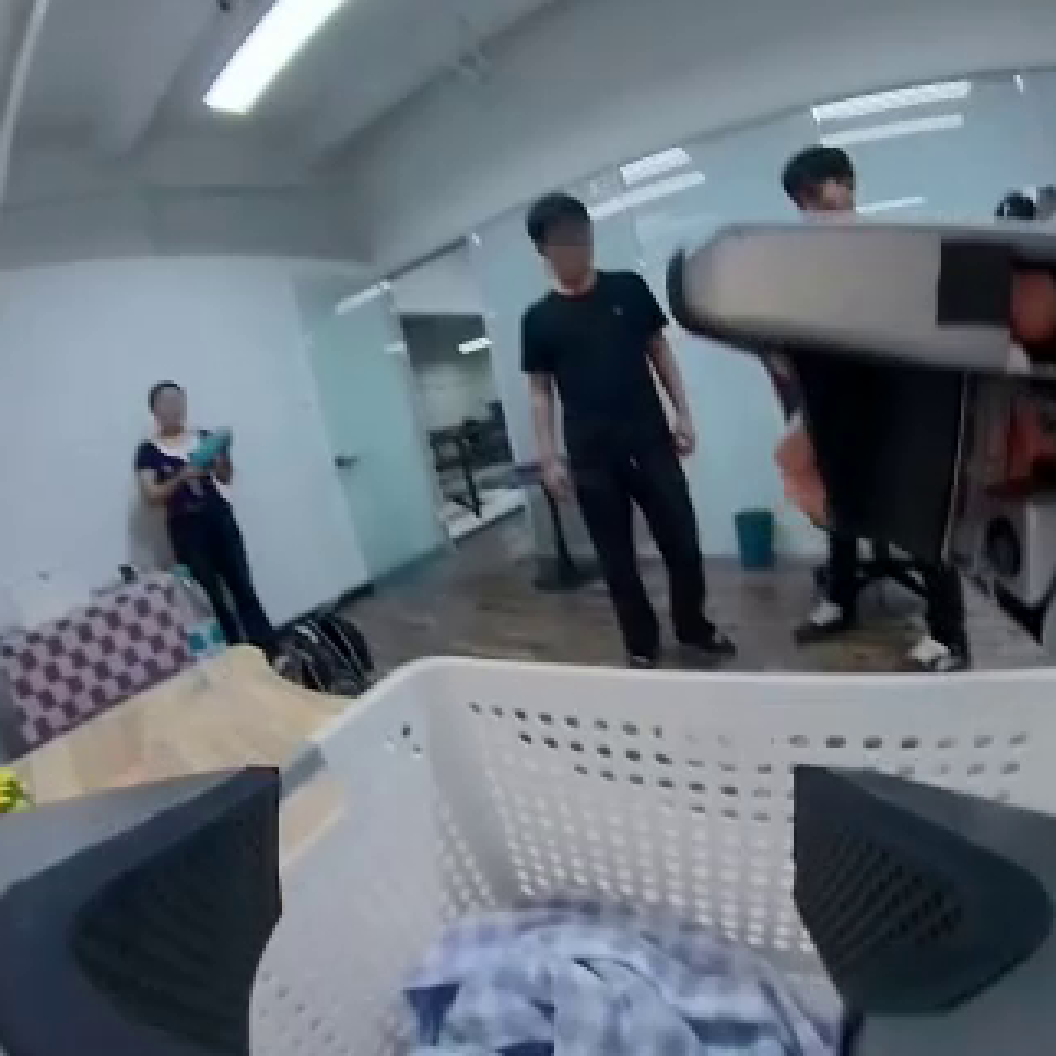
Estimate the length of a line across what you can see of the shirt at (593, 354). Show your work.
Actual size ≈ 57.8 cm
Edges: (591, 287), (597, 457)
Size in pixels = sqrt((597 - 591)^2 + (457 - 287)^2) = 170 px
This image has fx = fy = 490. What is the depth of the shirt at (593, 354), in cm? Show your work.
Depth = focal length * actual size / size in pixels = 490 * 57.8 / 170 = 166.6 cm
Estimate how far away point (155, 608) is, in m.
1.88
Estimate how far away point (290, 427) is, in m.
2.94
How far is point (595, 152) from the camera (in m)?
2.35
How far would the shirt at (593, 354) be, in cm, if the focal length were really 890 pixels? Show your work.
Depth = focal length * actual size / size in pixels = 890 * 57.8 / 170 = 302.6 cm
